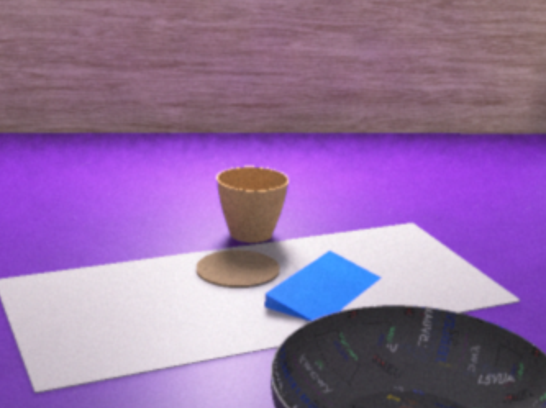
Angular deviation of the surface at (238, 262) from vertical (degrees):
90 degrees
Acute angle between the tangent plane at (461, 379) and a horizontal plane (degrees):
34 degrees
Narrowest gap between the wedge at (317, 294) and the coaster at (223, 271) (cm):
2.9 cm
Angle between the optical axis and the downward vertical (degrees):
69 degrees
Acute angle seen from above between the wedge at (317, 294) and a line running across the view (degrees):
58 degrees
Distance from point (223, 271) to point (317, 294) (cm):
12.7 cm
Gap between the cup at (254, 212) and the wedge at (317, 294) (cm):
9.2 cm
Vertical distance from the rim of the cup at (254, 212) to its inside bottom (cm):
7.2 cm
